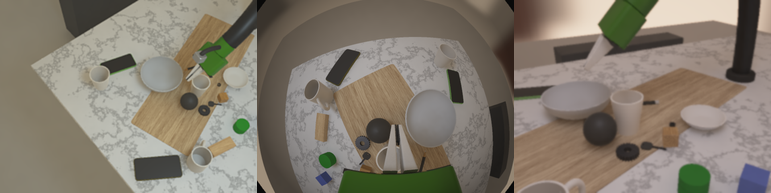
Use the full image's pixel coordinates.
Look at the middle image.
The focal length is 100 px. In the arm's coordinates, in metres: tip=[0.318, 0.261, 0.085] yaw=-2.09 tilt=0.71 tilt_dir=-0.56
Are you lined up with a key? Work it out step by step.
Key: pixel (365, 157)
Where the gripper would land, going straight down: (390, 125)
Offset right in the image ≈ -0.074 m
Offset up in the image ≈ -0.101 m
Image right, in the arm's axes = (cos(yaw), sin(yaw)) = (cos(-2.09), sin(-2.09)) = (-0.496, -0.868)
Image up, in the arm's axes = (-sin(yaw), cos(yaw)) = (0.868, -0.496)
Move = offset right · image right + offset up · image up = -0.074 · (-0.496, -0.868) + (-0.101) · (0.868, -0.496) = (-0.051, 0.114) m
Goal = tip + move = (0.318, 0.261) + (-0.051, 0.114) = (0.267, 0.375) m
Length of the move = √((-0.051)² + 0.114²) = 0.125 m
Lined up (within 0.02 m)? 0.125 ≥ 0.02, so no
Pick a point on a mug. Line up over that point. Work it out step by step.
Mug: pixel (321, 94)
Where the gripper would land, going straight down: (390, 125)
Offset right in the image ≈ -0.201 m
Offset up in the image ≈ 0.072 m
Image right, in the arm's axes = (cos(yaw), sin(yaw)) = (cos(-2.09), sin(-2.09)) = (-0.496, -0.868)
Image up, in the arm's axes = (-sin(yaw), cos(yaw)) = (0.868, -0.496)
Move = offset right · image right + offset up · image up = -0.201 · (-0.496, -0.868) + 0.072 · (0.868, -0.496) = (0.162, 0.139) m
Goal = tip + move = (0.318, 0.261) + (0.162, 0.139) = (0.480, 0.400) m
Length of the move = √(0.162² + 0.139²) = 0.213 m
Lined up before the move (within 0.02 m)? 0.213 ≥ 0.02, so no
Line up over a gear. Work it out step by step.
Gear: pixel (359, 144)
Where the gripper would land, going straight down: (390, 125)
Offset right in the image ≈ -0.089 m
Offset up in the image ≈ -0.059 m
Image right, in the arm's axes = (cos(yaw), sin(yaw)) = (cos(-2.09), sin(-2.09)) = (-0.496, -0.868)
Image up, in the arm's axes = (-sin(yaw), cos(yaw)) = (0.868, -0.496)
Move = offset right · image right + offset up · image up = -0.089 · (-0.496, -0.868) + (-0.059) · (0.868, -0.496) = (-0.007, 0.107) m
Goal = tip + move = (0.318, 0.261) + (-0.007, 0.107) = (0.311, 0.368) m
Length of the move = √((-0.007)² + 0.107²) = 0.107 m
Lined up before the move (within 0.02 m)? 0.107 ≥ 0.02, so no
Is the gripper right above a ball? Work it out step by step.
Ball: pixel (378, 130)
Where the gripper would land, going straight down: (390, 125)
Offset right in the image ≈ -0.030 m
Offset up in the image ≈ -0.012 m
Image right, in the arm's axes = (cos(yaw), sin(yaw)) = (cos(-2.09), sin(-2.09)) = (-0.496, -0.868)
Image up, in the arm's axes = (-sin(yaw), cos(yaw)) = (0.868, -0.496)
Move = offset right · image right + offset up · image up = -0.030 · (-0.496, -0.868) + (-0.012) · (0.868, -0.496) = (0.004, 0.032) m
Goal = tip + move = (0.318, 0.261) + (0.004, 0.032) = (0.322, 0.293) m
Length of the move = √(0.004² + 0.032²) = 0.032 m
Lined up (within 0.02 m)? 0.032 ≥ 0.02, so no
